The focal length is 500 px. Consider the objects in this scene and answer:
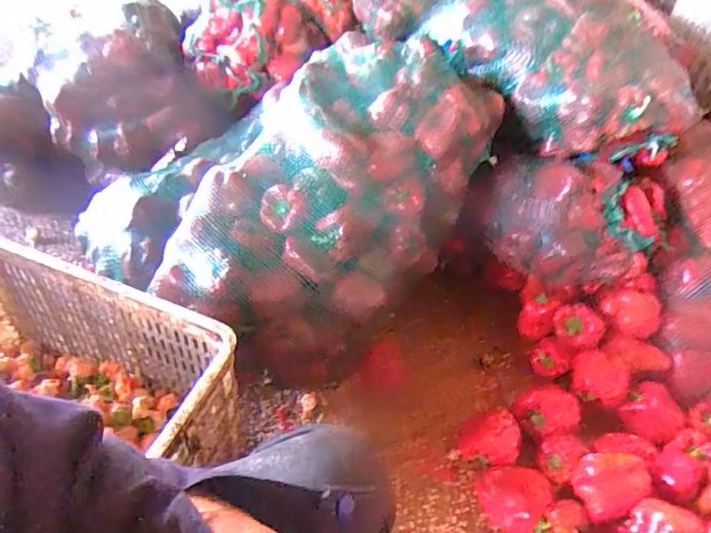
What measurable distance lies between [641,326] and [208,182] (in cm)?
89.6

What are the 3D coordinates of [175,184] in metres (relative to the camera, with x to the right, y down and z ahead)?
(-0.384, -0.176, 1.080)

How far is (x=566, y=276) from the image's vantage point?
43.19 inches

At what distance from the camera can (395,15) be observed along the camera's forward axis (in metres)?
1.208

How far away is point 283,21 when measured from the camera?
135.4cm

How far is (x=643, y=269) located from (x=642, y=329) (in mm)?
124

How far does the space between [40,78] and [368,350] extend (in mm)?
1056

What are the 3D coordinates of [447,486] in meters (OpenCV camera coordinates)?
(0.162, 0.385, 0.883)

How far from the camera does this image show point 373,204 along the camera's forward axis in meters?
0.937

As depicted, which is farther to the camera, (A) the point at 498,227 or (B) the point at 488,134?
(A) the point at 498,227

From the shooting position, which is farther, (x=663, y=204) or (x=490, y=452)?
(x=663, y=204)

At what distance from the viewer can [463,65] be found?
3.792ft

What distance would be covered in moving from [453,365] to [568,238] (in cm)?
35.8

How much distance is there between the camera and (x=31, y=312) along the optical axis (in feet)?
2.966

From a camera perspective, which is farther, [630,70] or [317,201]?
[630,70]

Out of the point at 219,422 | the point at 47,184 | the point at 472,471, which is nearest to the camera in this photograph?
the point at 219,422

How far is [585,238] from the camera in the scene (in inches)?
41.53

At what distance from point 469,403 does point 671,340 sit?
439mm

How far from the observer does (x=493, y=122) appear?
1003mm

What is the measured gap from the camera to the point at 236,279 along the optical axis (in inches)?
32.06

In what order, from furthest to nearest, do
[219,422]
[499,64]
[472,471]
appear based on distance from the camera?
[499,64] → [472,471] → [219,422]

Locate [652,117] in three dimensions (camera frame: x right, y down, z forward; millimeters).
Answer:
(590, -296, 1002)

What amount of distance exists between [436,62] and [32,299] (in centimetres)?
87.3
